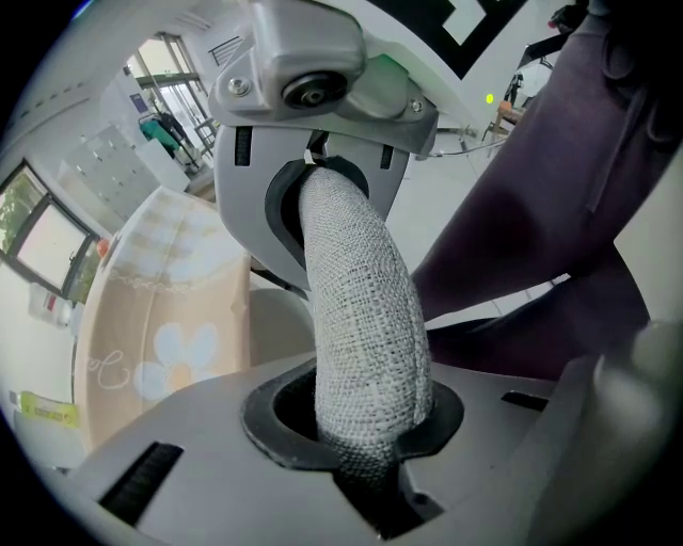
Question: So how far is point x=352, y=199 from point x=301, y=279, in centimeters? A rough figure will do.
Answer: about 7 cm

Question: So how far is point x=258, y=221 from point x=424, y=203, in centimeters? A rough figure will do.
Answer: about 121 cm

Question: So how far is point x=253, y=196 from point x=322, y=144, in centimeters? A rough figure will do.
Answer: about 4 cm

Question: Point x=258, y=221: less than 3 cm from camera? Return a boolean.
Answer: false

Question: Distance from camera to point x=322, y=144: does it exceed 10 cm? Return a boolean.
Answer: false

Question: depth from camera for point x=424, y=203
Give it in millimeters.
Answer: about 1015 mm

